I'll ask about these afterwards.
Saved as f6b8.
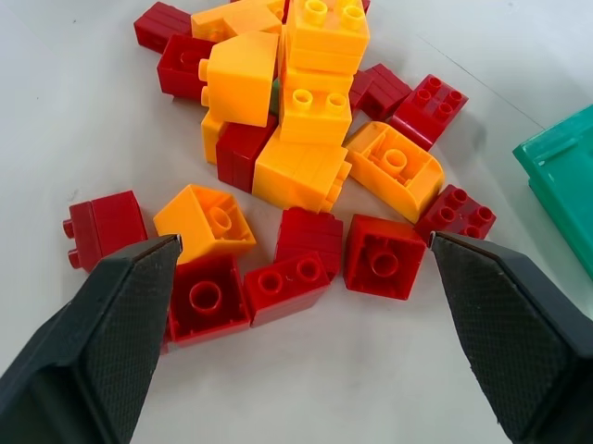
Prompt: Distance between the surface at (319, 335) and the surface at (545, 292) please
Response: roughly 99 millimeters

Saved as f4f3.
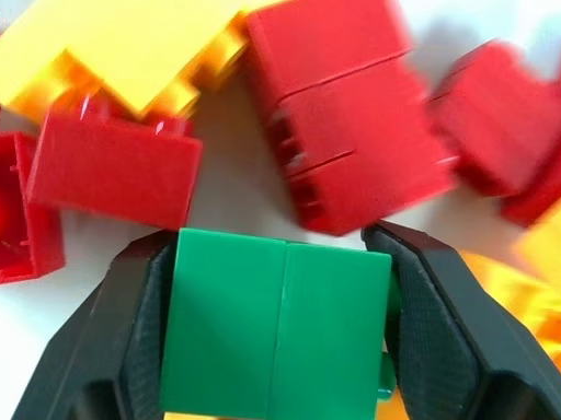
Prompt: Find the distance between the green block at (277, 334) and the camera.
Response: roughly 80 millimeters

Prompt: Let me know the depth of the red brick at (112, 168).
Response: roughly 79 millimeters

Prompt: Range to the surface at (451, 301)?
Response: roughly 69 millimeters

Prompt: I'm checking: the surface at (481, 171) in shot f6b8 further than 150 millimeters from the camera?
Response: yep

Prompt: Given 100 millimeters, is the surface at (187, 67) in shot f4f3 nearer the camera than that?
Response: yep

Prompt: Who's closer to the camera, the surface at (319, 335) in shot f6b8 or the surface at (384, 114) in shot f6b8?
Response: the surface at (319, 335) in shot f6b8

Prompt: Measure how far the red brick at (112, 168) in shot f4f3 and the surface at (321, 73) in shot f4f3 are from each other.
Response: roughly 46 millimeters

